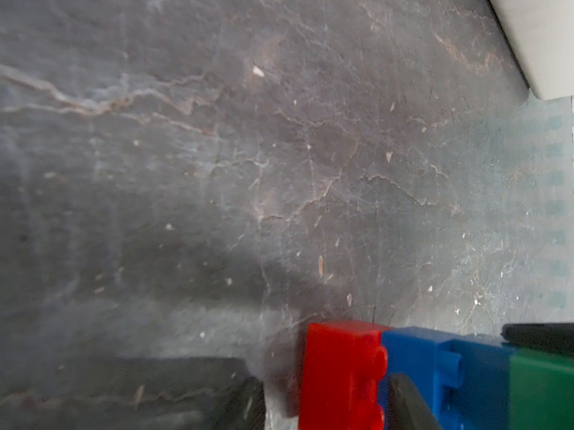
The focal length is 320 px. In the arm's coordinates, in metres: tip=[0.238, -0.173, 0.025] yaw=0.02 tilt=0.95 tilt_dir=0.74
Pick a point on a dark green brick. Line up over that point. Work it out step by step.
Dark green brick: pixel (556, 427)
Where the gripper would land: (286, 380)
Gap right in the image ~ 0.030 m
Gap up in the image ~ -0.002 m
Image right, in the arm's axes = (cos(yaw), sin(yaw)) = (cos(0.02), sin(0.02)) = (1.000, 0.020)
Image up, in the arm's axes = (-sin(yaw), cos(yaw)) = (-0.020, 1.000)
Move = gap right * image right + gap up * image up = 0.030 * (1.000, 0.020) + (-0.002) * (-0.020, 1.000) = (0.030, -0.001) m
Goal = tip + move = (0.238, -0.173) + (0.030, -0.001) = (0.268, -0.174) m
Length of the move = sqrt(0.030**2 + (-0.001)**2) = 0.030 m
Already lined up (within 0.02 m)? 0.030 >= 0.02, so no
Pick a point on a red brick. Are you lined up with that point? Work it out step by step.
Red brick: pixel (341, 383)
Where the gripper would land: (286, 380)
Gap right in the image ~ 0.007 m
Gap up in the image ~ 0.002 m
Image right, in the arm's axes = (cos(yaw), sin(yaw)) = (cos(0.02), sin(0.02)) = (1.000, 0.020)
Image up, in the arm's axes = (-sin(yaw), cos(yaw)) = (-0.020, 1.000)
Move = gap right * image right + gap up * image up = 0.007 * (1.000, 0.020) + 0.002 * (-0.020, 1.000) = (0.007, 0.002) m
Goal = tip + move = (0.238, -0.173) + (0.007, 0.002) = (0.245, -0.171) m
Length of the move = sqrt(0.007**2 + 0.002**2) = 0.007 m
Lined up (within 0.02 m)? 0.007 < 0.02, so yes
